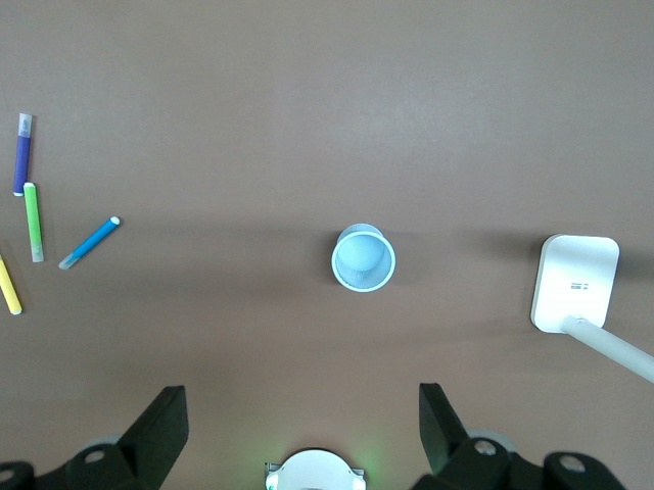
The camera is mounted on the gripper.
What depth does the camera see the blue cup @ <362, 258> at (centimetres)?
Around 64.8 cm
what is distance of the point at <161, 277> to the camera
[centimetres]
Around 67.3 cm
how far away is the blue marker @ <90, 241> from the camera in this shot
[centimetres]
Around 65.4 cm
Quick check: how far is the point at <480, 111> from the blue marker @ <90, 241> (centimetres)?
Around 66.3 cm
